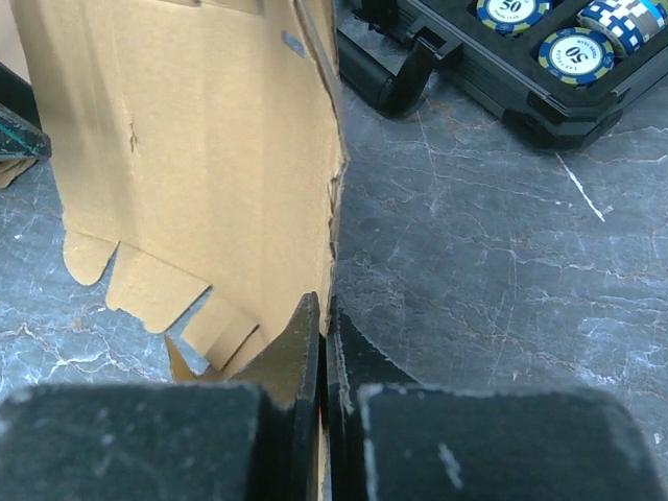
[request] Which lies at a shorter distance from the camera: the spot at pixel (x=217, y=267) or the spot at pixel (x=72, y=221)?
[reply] The spot at pixel (x=217, y=267)
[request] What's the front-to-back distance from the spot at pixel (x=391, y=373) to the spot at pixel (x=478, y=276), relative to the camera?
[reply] ~0.194 m
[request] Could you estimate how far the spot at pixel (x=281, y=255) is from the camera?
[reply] ~0.226 m
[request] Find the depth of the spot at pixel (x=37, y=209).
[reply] ~0.370 m
